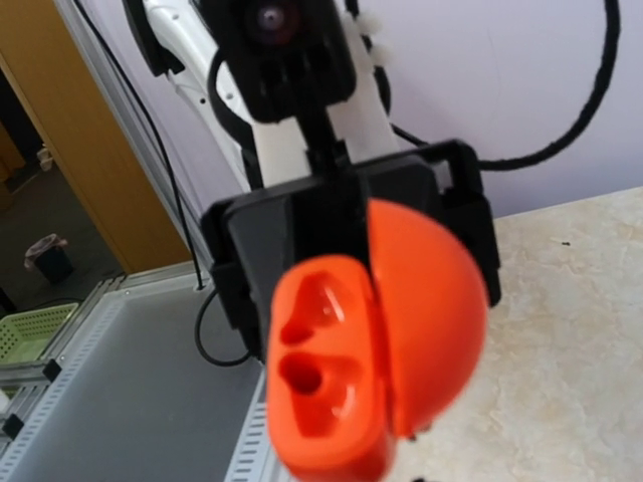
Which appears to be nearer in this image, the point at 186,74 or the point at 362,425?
the point at 362,425

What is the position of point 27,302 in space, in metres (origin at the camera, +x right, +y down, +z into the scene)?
(-1.729, 0.369, 2.818)

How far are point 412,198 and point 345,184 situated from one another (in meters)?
0.03

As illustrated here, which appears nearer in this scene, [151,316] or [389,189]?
[389,189]

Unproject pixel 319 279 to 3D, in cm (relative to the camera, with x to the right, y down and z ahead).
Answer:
(0.1, 0.7, 10.0)

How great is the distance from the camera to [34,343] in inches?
48.11

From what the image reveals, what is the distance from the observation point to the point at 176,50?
1.301 ft

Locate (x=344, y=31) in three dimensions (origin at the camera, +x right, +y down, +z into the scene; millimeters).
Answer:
(8, -63, 148)

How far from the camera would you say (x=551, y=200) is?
0.69 m

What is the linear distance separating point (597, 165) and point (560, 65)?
0.15 m

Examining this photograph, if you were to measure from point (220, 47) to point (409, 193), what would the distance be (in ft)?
0.22

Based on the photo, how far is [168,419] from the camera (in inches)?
22.27

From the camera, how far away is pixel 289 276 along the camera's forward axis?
10.3cm

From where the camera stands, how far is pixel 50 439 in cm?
60.8

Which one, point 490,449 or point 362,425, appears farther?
point 490,449

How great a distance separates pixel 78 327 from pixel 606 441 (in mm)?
811

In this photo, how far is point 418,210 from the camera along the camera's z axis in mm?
141

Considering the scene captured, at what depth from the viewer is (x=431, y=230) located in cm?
8.5

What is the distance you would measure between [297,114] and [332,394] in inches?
3.72

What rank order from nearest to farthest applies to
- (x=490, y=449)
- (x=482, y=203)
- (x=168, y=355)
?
(x=482, y=203), (x=490, y=449), (x=168, y=355)

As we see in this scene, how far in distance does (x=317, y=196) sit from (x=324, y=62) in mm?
41

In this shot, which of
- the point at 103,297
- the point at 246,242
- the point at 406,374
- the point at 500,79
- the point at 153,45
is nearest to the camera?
the point at 406,374

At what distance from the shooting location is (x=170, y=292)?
2.716 feet
